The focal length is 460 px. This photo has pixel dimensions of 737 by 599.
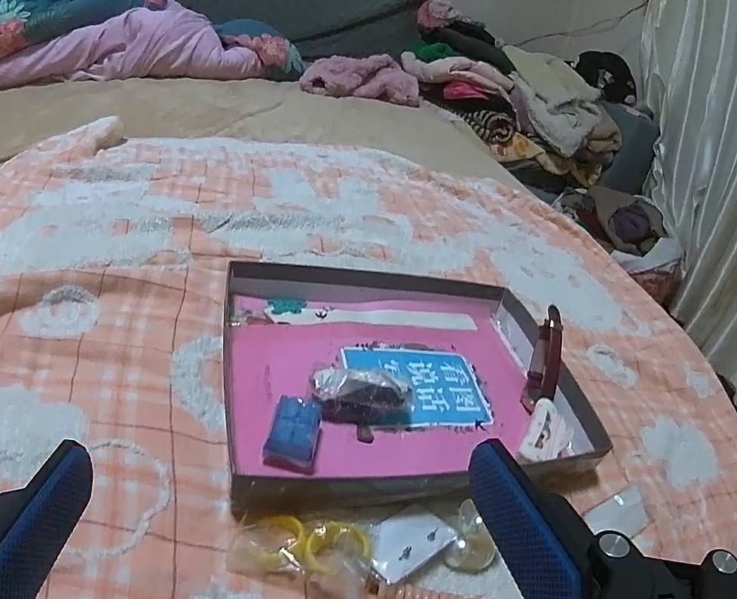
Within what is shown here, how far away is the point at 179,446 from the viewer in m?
0.276

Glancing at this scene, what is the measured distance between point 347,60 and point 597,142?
1.082 meters

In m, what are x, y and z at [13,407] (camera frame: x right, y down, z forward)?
(-0.246, 0.076, 0.251)

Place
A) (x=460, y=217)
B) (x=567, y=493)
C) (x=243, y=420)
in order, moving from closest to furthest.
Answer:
(x=243, y=420)
(x=567, y=493)
(x=460, y=217)

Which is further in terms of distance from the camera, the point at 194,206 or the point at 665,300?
the point at 665,300

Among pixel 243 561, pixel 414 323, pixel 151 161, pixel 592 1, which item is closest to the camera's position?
pixel 243 561

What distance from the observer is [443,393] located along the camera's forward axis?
1.263 feet

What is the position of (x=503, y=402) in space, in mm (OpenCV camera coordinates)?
(124, 90, 400)

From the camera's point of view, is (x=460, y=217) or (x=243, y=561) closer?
(x=243, y=561)

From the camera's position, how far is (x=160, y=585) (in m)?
0.199

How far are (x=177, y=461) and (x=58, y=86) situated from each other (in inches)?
53.08

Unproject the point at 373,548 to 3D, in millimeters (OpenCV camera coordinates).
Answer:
(8, 146, 246)

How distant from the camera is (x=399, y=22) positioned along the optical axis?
1896 millimetres

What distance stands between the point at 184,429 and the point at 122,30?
1405 mm

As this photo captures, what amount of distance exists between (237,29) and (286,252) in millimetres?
1283

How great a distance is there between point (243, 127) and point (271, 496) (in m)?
0.852

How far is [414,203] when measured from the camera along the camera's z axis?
762 mm

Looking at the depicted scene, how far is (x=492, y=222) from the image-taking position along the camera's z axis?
785 millimetres

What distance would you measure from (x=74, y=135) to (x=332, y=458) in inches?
27.15

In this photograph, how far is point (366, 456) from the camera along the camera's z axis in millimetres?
313

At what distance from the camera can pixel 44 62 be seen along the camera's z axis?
1022 millimetres

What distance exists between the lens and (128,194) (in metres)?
0.542
